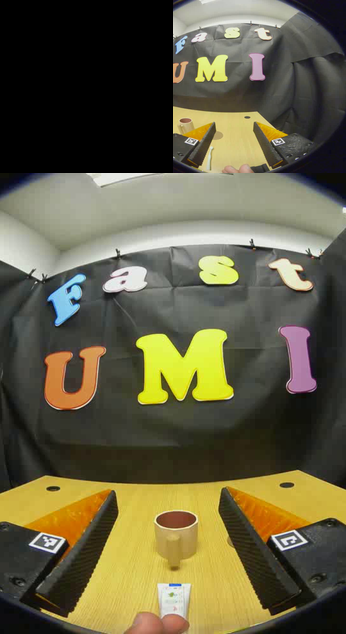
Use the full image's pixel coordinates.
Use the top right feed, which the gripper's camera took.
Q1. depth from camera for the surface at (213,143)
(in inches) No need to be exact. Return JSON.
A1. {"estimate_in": 9}

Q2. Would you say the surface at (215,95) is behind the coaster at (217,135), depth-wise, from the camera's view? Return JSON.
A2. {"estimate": true}

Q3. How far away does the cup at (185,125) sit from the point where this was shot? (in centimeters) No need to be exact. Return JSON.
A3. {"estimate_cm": 19}

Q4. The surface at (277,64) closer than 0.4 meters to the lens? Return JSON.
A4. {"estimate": false}

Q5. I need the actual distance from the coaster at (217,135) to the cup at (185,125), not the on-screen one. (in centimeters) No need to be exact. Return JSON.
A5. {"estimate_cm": 20}

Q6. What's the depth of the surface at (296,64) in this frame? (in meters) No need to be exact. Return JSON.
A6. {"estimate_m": 0.79}

